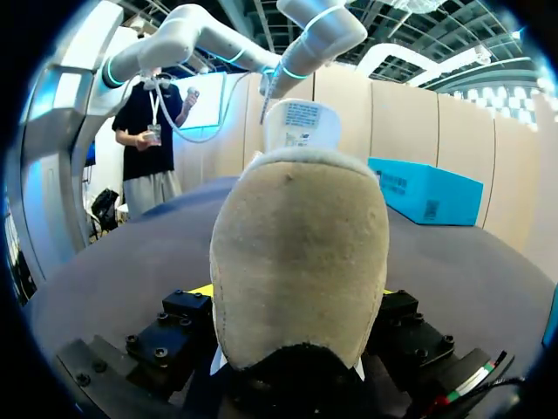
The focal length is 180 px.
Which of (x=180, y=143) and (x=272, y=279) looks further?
(x=180, y=143)

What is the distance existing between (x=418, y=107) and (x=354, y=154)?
96.2cm

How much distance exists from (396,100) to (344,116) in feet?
2.199

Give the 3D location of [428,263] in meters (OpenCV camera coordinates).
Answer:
(0.200, 0.070, 0.206)

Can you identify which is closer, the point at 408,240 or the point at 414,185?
the point at 408,240

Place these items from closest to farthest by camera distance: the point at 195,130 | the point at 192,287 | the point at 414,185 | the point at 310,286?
1. the point at 310,286
2. the point at 192,287
3. the point at 414,185
4. the point at 195,130

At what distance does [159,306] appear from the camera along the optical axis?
117 millimetres

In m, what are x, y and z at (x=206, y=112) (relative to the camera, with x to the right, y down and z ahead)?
(-0.909, -1.096, 1.590)

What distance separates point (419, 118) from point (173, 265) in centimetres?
222.4

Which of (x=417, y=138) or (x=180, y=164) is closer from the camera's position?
(x=417, y=138)

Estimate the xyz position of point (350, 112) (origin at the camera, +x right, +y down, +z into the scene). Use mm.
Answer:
(581, -1012, 1545)

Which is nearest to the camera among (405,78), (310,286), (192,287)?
(310,286)

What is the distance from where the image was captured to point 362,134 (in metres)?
1.666

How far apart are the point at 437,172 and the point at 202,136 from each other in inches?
82.09

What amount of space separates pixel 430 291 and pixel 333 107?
1737 mm

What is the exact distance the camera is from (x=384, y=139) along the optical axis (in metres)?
1.646

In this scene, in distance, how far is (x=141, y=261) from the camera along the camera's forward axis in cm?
17.0

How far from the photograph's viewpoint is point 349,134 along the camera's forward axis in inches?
63.74

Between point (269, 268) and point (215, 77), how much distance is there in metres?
2.186

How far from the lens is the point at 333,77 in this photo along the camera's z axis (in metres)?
1.365

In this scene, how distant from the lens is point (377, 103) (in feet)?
5.126

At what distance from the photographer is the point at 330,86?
1395 mm

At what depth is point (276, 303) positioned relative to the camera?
55 mm
